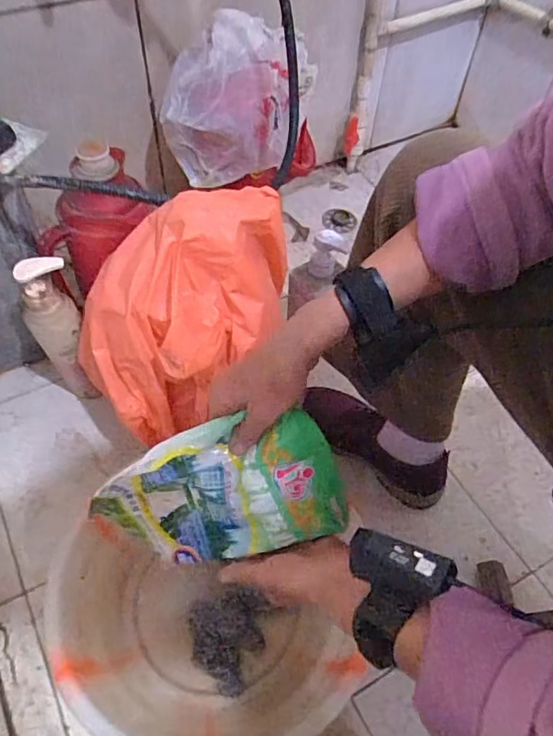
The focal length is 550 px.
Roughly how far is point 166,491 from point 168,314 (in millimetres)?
185

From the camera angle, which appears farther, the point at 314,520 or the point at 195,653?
the point at 195,653

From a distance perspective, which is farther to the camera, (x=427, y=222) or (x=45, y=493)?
(x=45, y=493)

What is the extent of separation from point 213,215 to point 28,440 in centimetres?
46.0

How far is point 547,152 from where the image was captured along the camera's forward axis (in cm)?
36.3

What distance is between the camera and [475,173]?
1.289 ft

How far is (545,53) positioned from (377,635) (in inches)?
41.08

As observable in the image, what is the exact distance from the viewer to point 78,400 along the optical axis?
82.6 cm

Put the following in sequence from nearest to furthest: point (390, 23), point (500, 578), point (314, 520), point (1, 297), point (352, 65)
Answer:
point (314, 520), point (500, 578), point (1, 297), point (390, 23), point (352, 65)

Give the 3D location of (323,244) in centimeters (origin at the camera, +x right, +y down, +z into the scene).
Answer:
(6.4, -16.6, 73.8)

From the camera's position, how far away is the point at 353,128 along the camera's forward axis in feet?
3.51

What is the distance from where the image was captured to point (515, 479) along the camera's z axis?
792 mm

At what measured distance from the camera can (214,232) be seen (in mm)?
542

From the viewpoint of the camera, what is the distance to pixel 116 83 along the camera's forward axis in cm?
87.3

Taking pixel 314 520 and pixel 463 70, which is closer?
pixel 314 520

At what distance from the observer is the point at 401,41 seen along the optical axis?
3.320ft

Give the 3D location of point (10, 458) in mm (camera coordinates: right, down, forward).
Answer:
(-375, 127, 777)

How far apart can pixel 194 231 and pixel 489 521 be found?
0.55 metres

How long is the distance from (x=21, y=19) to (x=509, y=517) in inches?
37.23

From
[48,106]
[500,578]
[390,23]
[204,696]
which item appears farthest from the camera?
[390,23]

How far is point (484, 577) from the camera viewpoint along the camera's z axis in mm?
678

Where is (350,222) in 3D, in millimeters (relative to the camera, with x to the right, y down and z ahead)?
(145, -285, 1076)

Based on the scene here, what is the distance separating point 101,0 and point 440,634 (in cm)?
86.6
